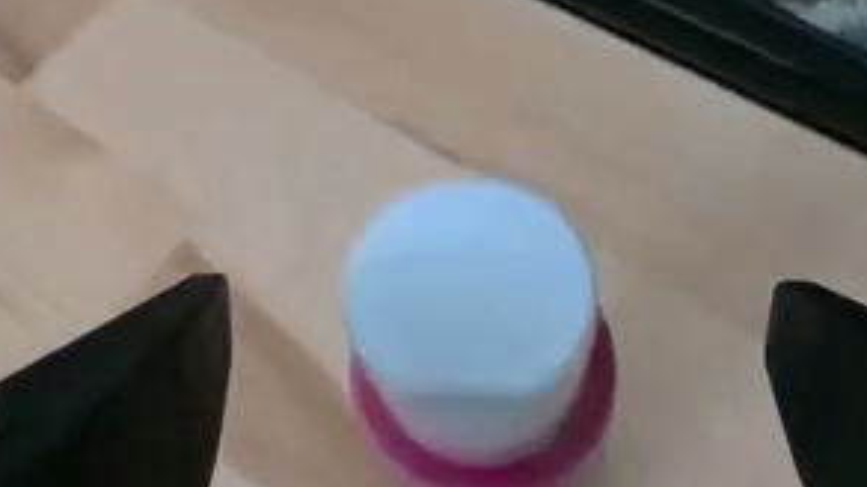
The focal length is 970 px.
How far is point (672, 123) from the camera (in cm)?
22.7
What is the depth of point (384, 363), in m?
0.103
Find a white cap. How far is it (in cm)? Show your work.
Position in the image: (467, 259)
Opposite edges: (470, 179), (470, 458)
Apparent span = 458 − 179 = 279 px
True span ≈ 3.2 cm
Depth = focal length × true span ÷ apparent span = 970 × 3.2 ÷ 279 = 11.1 cm
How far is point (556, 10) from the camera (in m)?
0.249
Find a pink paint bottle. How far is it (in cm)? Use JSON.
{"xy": [482, 375], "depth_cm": 10.0}
